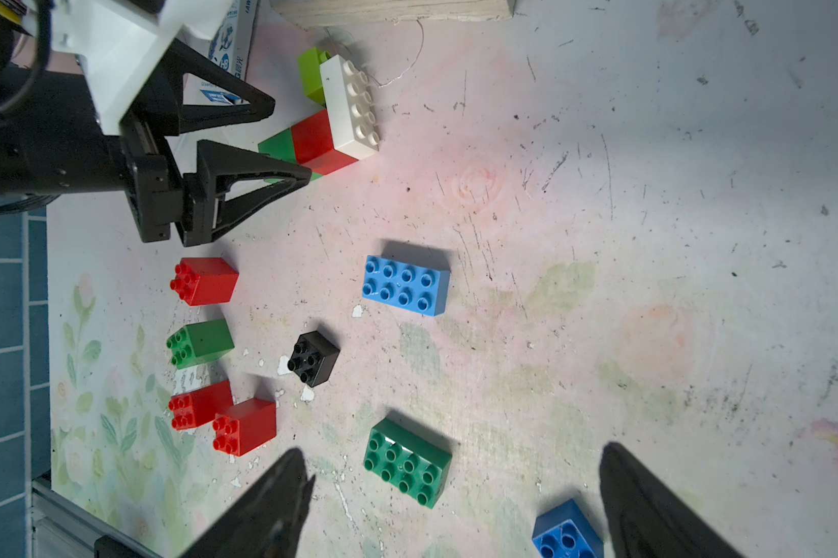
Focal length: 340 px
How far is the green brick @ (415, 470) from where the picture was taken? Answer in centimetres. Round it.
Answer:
26
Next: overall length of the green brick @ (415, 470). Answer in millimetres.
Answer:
65
